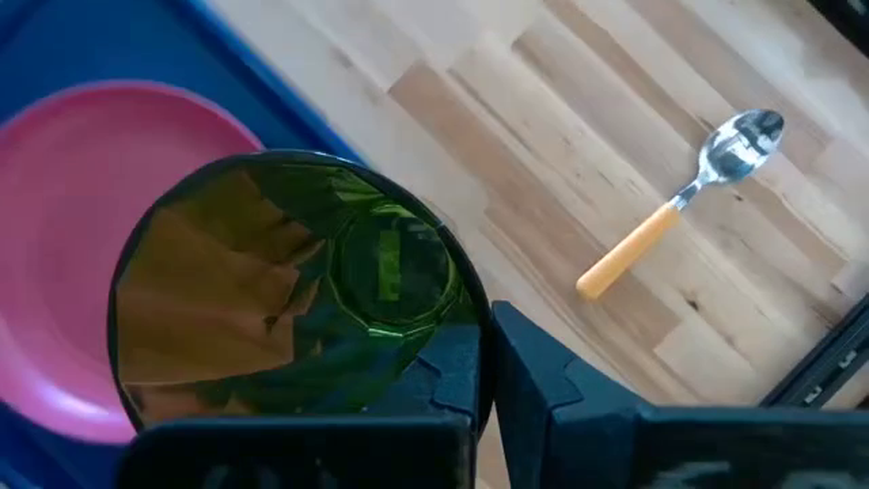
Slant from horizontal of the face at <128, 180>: 9°
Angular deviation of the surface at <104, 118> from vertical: 53°
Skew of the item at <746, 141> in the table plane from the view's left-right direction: 45°
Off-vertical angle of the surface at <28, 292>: 60°
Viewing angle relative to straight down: 2°
